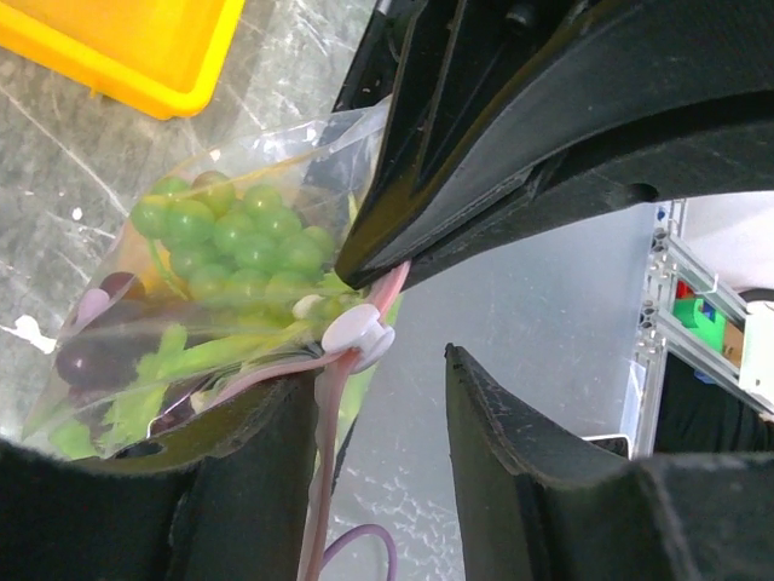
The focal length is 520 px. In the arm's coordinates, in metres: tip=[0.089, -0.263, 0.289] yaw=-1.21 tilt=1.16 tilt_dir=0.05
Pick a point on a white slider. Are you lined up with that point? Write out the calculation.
White slider: pixel (356, 332)
Where the gripper would land if lowered straight down: (175, 371)
Gap right in the image ≈ -0.020 m, after correcting for the viewing angle (in raw pixels, the point is right of the landing spot)
Gap up in the image ≈ 0.003 m
Image right, in the arm's axes = (cos(yaw), sin(yaw)) = (cos(-1.21), sin(-1.21)) = (0.353, -0.936)
Image up, in the arm's axes = (-sin(yaw), cos(yaw)) = (0.936, 0.353)
Move = gap right × image right + gap up × image up = -0.020 × (0.353, -0.936) + 0.003 × (0.936, 0.353) = (-0.004, 0.020) m
Target = tip + move = (0.089, -0.263) + (-0.004, 0.020) = (0.085, -0.243) m
Length of the move = √((-0.004)² + 0.020²) = 0.02040 m
Lined up (within 0.02 m)? 0.02040 ≥ 0.02, so no
